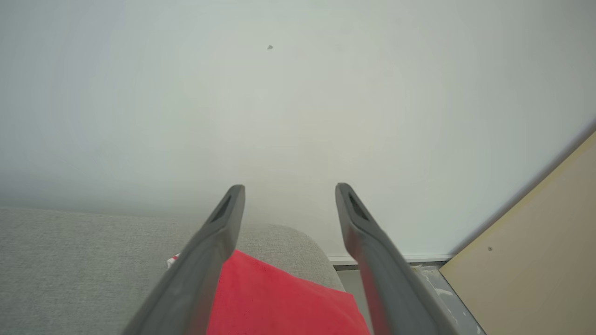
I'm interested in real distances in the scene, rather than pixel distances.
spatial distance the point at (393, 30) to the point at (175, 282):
0.389 m
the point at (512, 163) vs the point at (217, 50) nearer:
the point at (217, 50)
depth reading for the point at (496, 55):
0.369 m
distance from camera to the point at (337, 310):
0.216 m
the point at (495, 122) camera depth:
0.451 m
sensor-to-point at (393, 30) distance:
0.314 m
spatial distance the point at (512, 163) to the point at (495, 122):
0.179 m
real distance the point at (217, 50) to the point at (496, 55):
0.448 m
